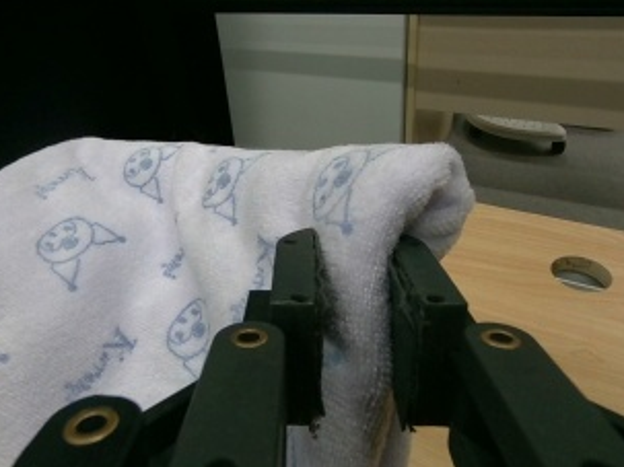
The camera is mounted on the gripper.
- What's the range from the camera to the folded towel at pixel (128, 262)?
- 15.3cm
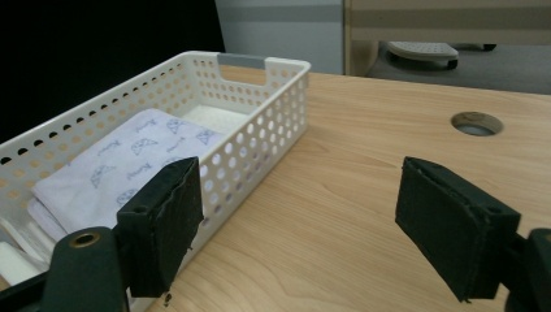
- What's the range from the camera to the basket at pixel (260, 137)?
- 26.3cm
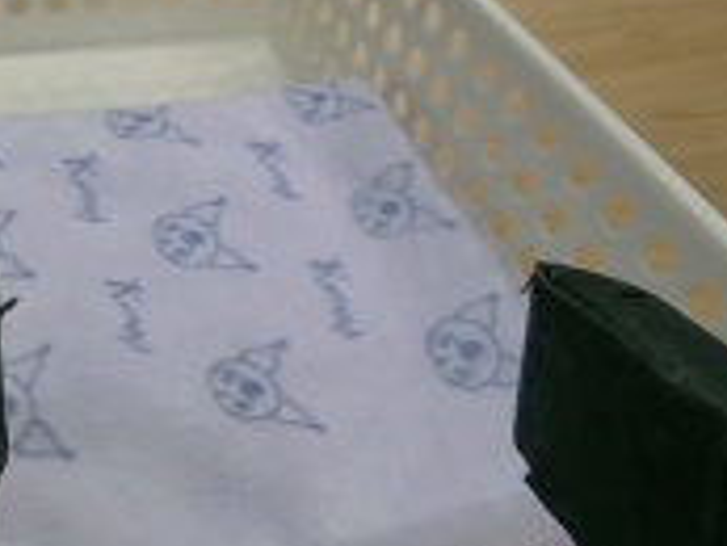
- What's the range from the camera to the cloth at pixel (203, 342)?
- 22.2cm
